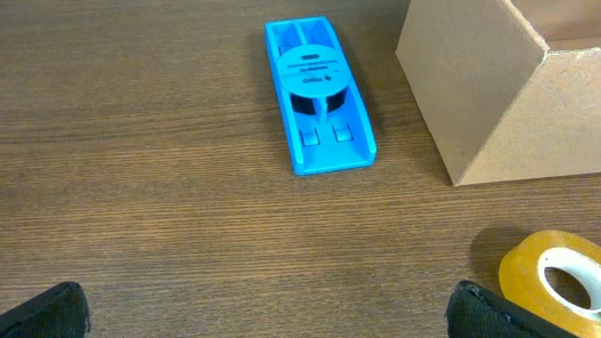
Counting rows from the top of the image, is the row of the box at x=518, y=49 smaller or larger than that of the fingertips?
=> Smaller.
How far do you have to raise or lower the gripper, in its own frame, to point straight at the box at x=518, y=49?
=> 5 cm up.
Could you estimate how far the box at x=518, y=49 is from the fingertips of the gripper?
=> 16 cm.
